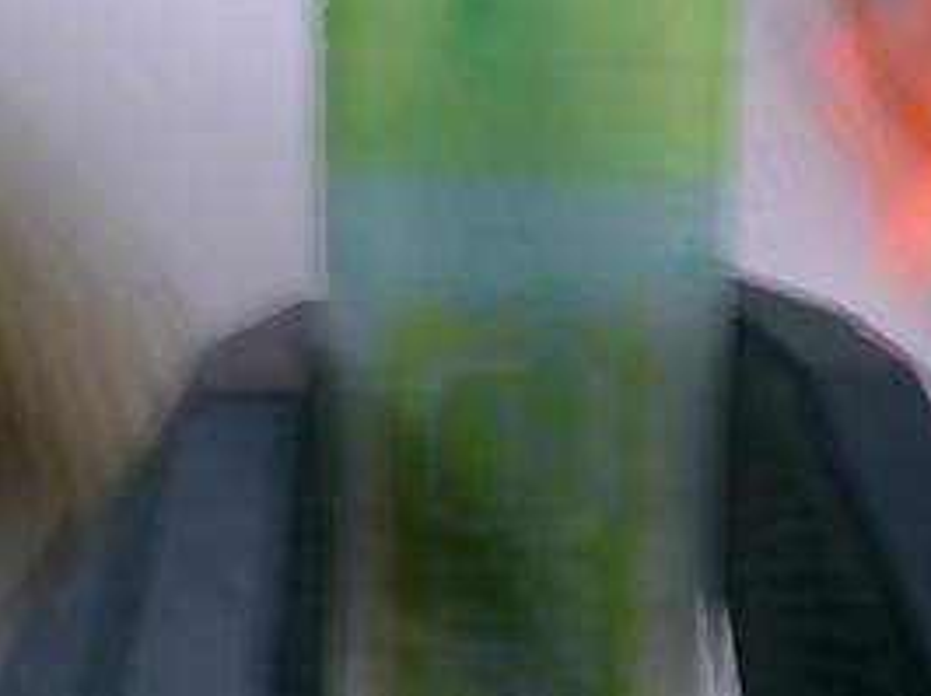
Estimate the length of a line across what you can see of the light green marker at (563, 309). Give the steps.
Physical size ≈ 2.4 cm
Edges: (329, 309), (721, 310)
Size in the image = √((721 - 329)² + (310 - 309)²) = 392 px
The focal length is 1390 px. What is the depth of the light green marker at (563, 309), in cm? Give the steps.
Distance = focal length · physical size / size in the image = 1390 · 2.4 / 392 = 8.5 cm
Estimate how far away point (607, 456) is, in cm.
8.4
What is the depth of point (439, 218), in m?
0.082
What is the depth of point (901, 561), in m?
0.065
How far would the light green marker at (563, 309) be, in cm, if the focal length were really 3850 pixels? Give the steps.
Distance = focal length · physical size / size in the image = 3850 · 2.4 / 392 = 23.6 cm
